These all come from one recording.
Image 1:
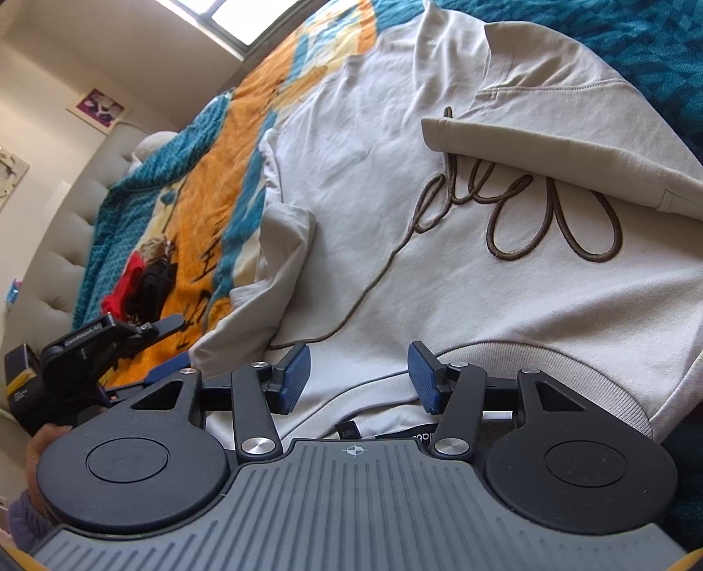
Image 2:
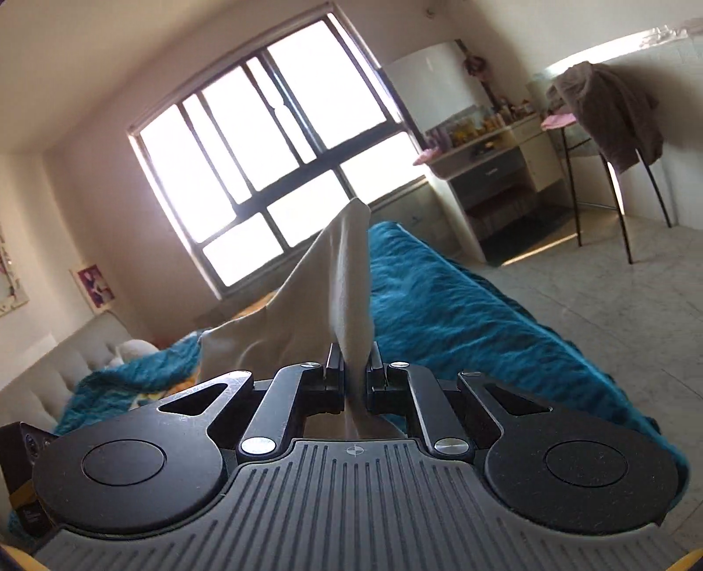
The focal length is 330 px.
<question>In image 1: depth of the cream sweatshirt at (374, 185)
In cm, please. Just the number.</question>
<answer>25.9</answer>
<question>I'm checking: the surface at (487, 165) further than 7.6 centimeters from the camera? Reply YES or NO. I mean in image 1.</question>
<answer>YES</answer>
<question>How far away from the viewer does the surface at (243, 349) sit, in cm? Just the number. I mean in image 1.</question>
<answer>22.1</answer>
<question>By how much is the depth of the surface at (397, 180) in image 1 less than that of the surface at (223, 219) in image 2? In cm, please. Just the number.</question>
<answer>218.9</answer>
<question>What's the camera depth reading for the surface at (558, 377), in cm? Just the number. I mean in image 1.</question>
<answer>10.3</answer>
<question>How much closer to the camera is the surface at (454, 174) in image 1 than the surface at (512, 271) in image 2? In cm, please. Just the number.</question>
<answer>160.8</answer>
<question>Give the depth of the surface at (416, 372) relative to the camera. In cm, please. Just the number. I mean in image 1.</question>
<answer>10.8</answer>
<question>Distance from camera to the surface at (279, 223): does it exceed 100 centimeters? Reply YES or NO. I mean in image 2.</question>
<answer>YES</answer>
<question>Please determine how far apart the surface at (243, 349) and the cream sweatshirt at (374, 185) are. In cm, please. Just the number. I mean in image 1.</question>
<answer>16.3</answer>
